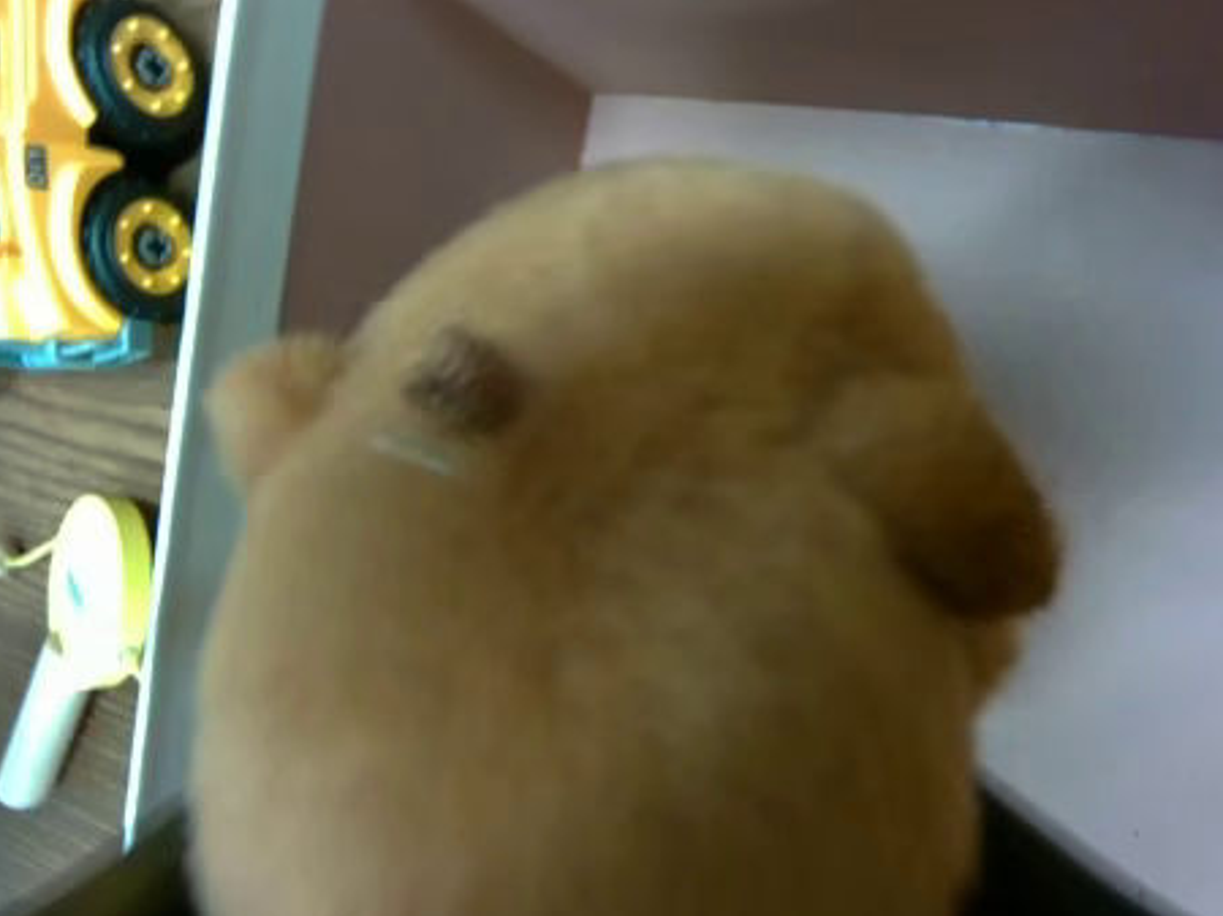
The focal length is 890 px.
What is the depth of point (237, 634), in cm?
6.6
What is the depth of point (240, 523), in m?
0.110
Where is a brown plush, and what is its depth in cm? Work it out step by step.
Location: (640, 574)
Edge pixels: (240, 547), (1055, 547)
Span in pixels = 1055 − 240 = 815 px
Actual span ≈ 6.6 cm
Distance = focal length × actual span / span in pixels = 890 × 6.6 / 815 = 7.2 cm
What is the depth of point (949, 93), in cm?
14.0
